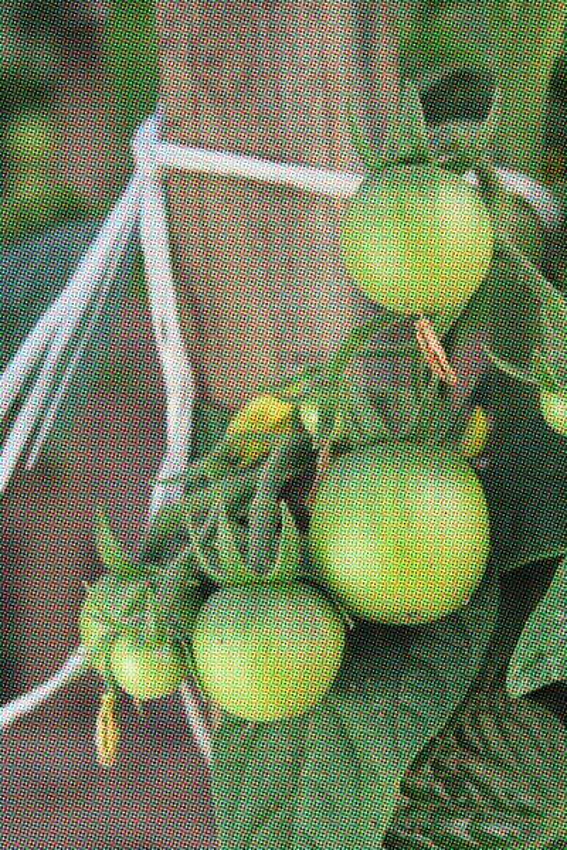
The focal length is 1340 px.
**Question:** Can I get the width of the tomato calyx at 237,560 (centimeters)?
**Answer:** Approx. 3 centimeters

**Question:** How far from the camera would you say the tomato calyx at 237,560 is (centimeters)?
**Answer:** Approx. 35 centimeters

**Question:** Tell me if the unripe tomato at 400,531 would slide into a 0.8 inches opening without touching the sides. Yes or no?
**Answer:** No

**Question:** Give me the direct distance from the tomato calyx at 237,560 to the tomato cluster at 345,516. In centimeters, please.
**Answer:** Approx. 3 centimeters

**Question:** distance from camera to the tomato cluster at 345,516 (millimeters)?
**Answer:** Approx. 354 millimeters

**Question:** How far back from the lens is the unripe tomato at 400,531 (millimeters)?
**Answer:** Approx. 349 millimeters

